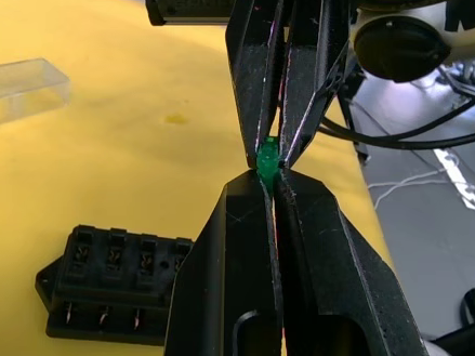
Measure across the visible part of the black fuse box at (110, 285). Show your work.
Physical size ~ 4.9 cm
Edge pixels: (105, 340), (117, 229)
Size in pixels = sqrt((117 - 105)**2 + (340 - 229)**2) = 112 px
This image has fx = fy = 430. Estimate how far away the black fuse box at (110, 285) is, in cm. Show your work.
Depth = focal length * physical size / size in pixels = 430 * 4.9 / 112 = 18.8 cm
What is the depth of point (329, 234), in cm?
6.9
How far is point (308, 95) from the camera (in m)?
0.104
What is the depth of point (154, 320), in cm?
19.3
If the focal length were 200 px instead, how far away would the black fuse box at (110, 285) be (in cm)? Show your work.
Depth = focal length * physical size / size in pixels = 200 * 4.9 / 112 = 8.8 cm
